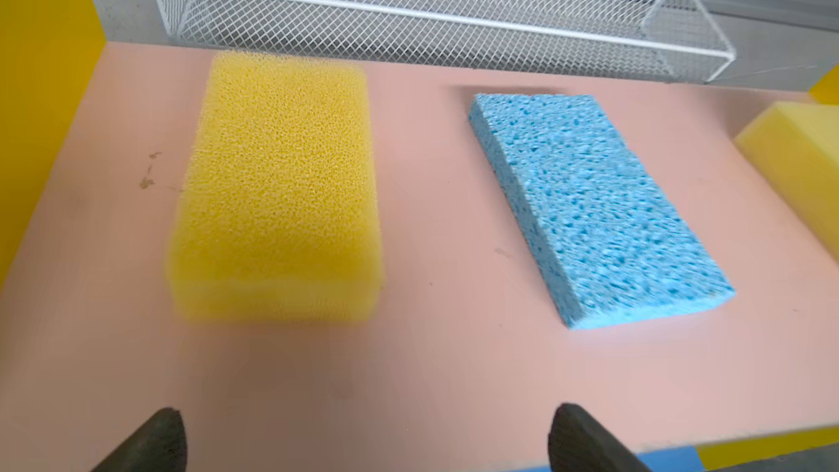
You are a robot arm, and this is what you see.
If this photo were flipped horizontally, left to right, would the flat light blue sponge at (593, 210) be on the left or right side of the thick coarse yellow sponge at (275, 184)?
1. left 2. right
1
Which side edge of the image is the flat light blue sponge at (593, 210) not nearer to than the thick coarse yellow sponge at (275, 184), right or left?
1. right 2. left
2
